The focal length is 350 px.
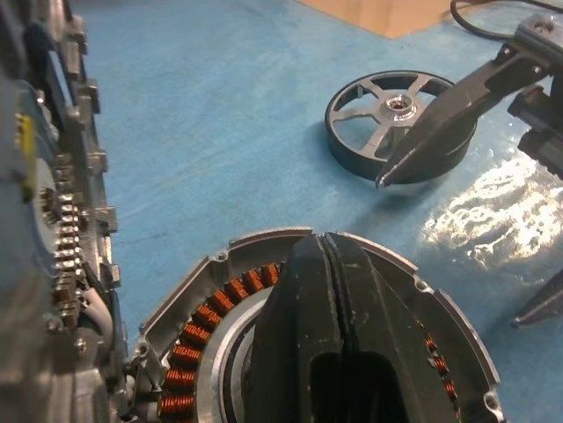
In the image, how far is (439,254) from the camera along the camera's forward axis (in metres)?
0.159

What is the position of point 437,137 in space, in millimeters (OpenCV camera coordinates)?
(65, -33, 145)

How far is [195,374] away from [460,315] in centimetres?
8.1

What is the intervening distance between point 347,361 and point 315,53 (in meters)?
0.277

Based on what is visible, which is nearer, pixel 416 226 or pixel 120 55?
pixel 416 226

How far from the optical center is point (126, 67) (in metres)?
0.245

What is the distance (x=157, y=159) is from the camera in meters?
0.187

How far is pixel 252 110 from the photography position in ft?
0.745

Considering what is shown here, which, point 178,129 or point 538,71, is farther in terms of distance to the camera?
point 178,129

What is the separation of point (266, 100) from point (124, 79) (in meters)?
0.099

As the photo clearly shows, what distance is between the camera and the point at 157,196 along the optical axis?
0.560 feet

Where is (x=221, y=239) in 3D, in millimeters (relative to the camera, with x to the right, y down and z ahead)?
(-28, 10, 157)

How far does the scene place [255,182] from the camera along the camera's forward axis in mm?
183

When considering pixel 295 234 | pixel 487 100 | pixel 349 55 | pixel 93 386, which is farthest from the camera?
pixel 349 55

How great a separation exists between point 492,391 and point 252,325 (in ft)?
0.225

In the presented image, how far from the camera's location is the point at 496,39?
0.328 m

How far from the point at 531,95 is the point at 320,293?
0.134 meters

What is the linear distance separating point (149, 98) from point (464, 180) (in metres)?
0.200

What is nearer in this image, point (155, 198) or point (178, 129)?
point (155, 198)

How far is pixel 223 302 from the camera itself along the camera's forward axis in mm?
109

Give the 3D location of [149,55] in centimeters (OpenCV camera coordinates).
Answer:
(-10.1, -12.1, 25.9)

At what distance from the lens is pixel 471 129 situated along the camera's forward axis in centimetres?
16.5

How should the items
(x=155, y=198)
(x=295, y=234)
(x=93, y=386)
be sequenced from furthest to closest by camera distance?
(x=155, y=198) → (x=295, y=234) → (x=93, y=386)
